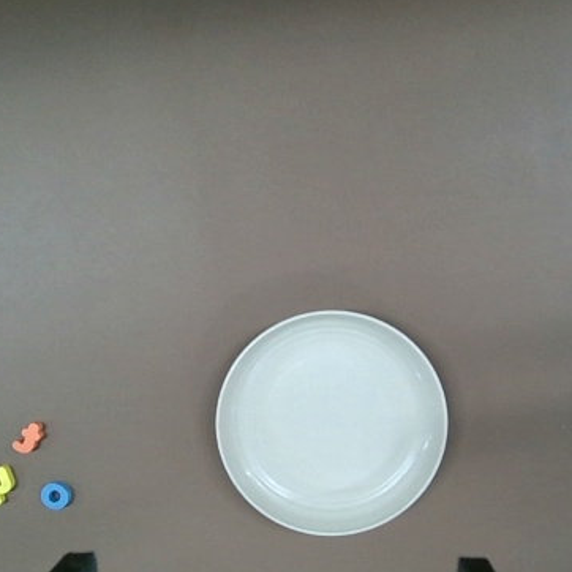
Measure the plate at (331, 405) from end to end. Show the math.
Physical size ≈ 19.7 cm
Edges: (217, 423), (446, 423)
Apparent size = 446 − 217 = 229 px
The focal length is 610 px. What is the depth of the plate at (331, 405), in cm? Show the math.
Depth = focal length × physical size / apparent size = 610 × 19.7 / 229 = 52.5 cm
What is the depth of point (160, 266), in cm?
52.6
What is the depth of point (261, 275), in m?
0.528
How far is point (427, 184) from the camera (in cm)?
51.7
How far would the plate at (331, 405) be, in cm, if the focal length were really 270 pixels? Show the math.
Depth = focal length × physical size / apparent size = 270 × 19.7 / 229 = 23.2 cm
